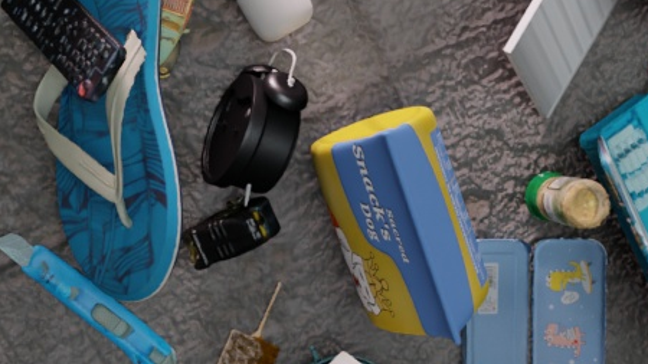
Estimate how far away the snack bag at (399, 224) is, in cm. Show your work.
Edge pixels: (379, 113), (455, 341)
True span ≈ 17.9 cm
Apparent span = √((455 - 379)² + (341 - 113)²) = 240 px
Focal length ≈ 1320 px
Depth = focal length × true span / apparent span = 1320 × 17.9 / 240 = 98.4 cm
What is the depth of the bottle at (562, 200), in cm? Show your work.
Edge pixels: (524, 194), (610, 208)
True span ≈ 7.1 cm
Apparent span = √((610 - 524)² + (208 - 194)²) = 87 px
Depth = focal length × true span / apparent span = 1320 × 7.1 / 87 = 107.7 cm
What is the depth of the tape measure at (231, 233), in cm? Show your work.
Edge pixels: (187, 249), (274, 212)
True span ≈ 7.3 cm
Apparent span = √((274 - 187)² + (249 - 212)²) = 95 px
Depth = focal length × true span / apparent span = 1320 × 7.3 / 95 = 101.4 cm
